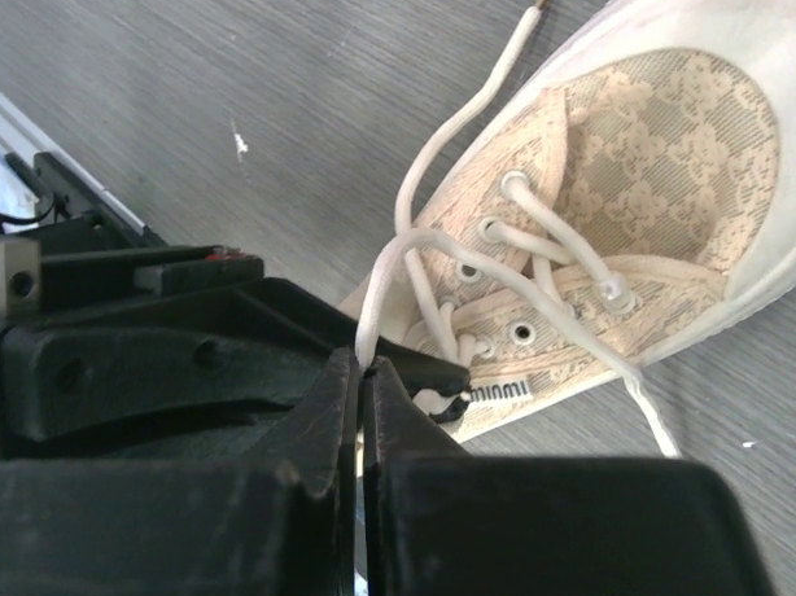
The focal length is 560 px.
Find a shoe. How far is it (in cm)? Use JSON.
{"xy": [685, 163], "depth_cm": 15.0}
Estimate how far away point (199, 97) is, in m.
0.312
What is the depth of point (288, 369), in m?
0.153
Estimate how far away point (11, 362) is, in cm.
11.7
